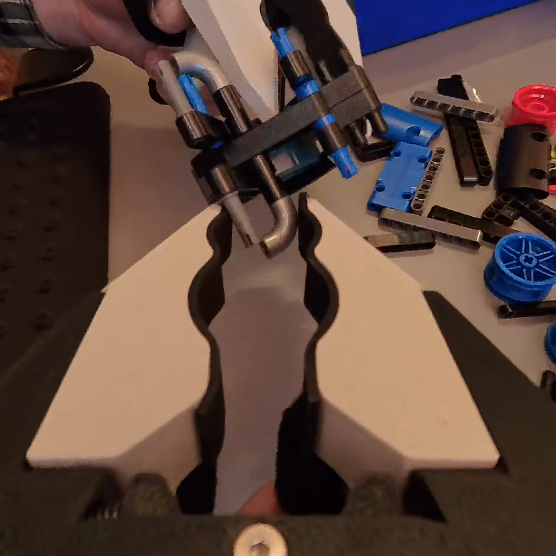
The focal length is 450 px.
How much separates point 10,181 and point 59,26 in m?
0.100

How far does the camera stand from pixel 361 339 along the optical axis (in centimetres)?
8.4

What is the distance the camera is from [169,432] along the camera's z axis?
6.8 centimetres

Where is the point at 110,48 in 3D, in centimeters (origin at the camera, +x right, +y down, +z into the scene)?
(-9.8, -13.5, 24.8)

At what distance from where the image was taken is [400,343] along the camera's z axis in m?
0.084

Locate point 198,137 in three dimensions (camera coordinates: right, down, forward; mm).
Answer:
(-23, -42, 127)

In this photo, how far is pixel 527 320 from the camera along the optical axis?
0.217 m

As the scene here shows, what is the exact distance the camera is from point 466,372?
0.079 metres

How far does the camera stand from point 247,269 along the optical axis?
0.812 feet

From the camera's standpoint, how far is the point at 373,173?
0.910 ft

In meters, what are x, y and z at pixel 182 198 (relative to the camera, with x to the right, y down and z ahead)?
(-0.062, -0.052, 0.281)

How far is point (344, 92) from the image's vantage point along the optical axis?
132mm

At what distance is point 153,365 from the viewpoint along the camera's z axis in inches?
3.05
